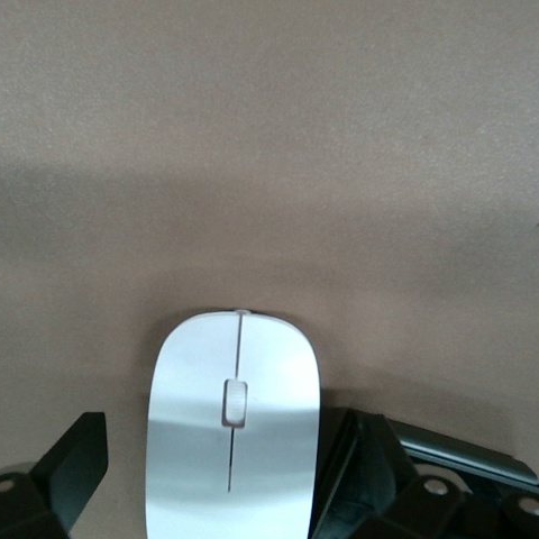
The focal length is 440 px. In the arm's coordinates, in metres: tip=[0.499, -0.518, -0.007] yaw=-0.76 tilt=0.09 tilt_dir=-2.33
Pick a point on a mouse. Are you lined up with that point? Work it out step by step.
Mouse: pixel (234, 399)
Going straight down, the gripper lands at: (234, 438)
Offset right in the image ≈ 0.002 m
Offset up in the image ≈ 0.027 m
Image right, in the arm's axes = (cos(yaw), sin(yaw)) = (cos(-0.76), sin(-0.76)) = (0.725, -0.689)
Image up, in the arm's axes = (-sin(yaw), cos(yaw)) = (0.689, 0.725)
Move = offset right * image right + offset up * image up = 0.002 * (0.725, -0.689) + 0.027 * (0.689, 0.725) = (0.020, 0.018) m
New position = tip + move = (0.499, -0.518) + (0.020, 0.018) = (0.519, -0.500) m
Length of the move = sqrt(0.020^2 + 0.018^2) = 0.027 m
Lined up (within 0.02 m)? 0.027 >= 0.02, so no
